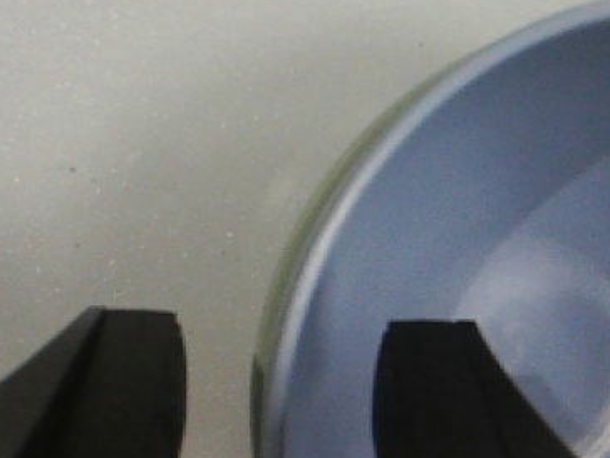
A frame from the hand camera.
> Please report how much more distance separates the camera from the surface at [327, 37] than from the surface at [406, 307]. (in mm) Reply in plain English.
Approximately 28 mm.
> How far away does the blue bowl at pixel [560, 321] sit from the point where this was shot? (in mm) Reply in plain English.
186 mm.
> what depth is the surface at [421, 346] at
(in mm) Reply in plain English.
The surface at [421, 346] sits about 110 mm away.
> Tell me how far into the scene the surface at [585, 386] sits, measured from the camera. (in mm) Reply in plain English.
187 mm from the camera.
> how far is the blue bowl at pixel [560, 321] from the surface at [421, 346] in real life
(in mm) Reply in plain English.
86 mm
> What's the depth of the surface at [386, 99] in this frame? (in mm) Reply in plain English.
199 mm or so.
